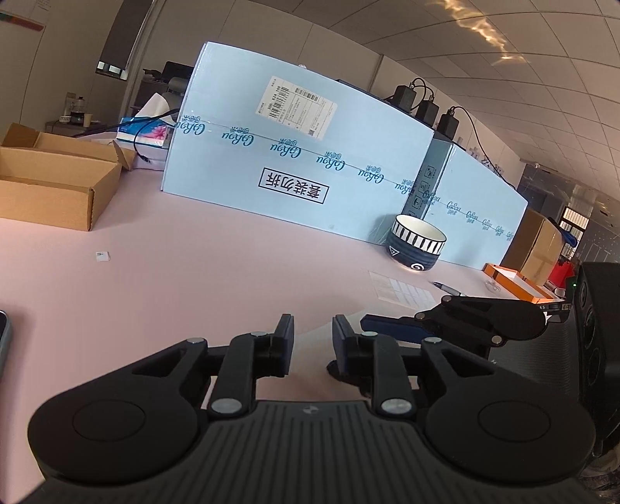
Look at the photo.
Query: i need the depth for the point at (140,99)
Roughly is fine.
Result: 2.83 m
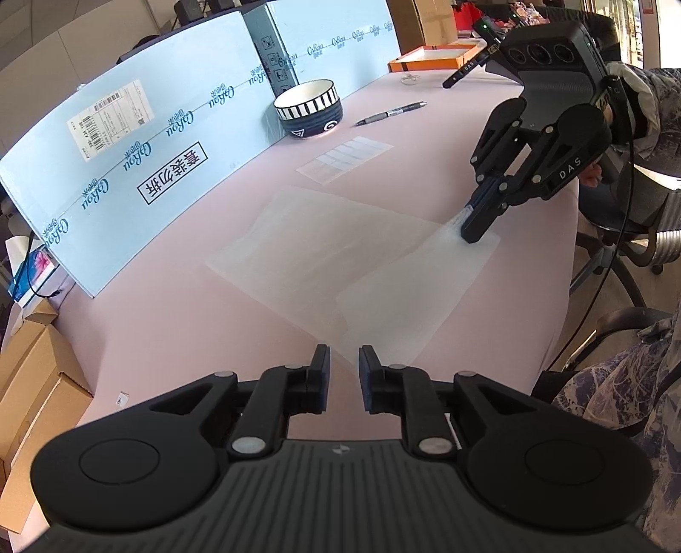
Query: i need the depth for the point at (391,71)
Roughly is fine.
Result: 0.77 m
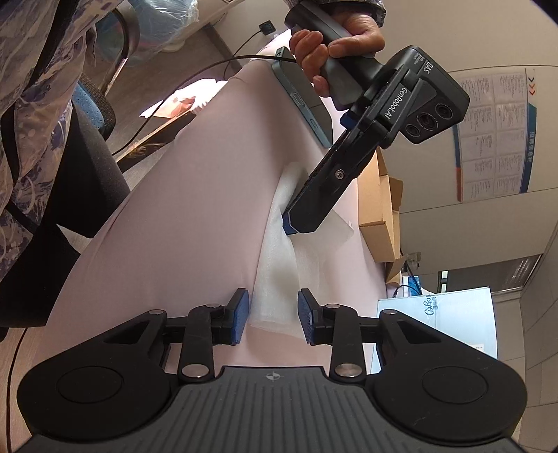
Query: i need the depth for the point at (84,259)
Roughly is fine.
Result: 0.10 m
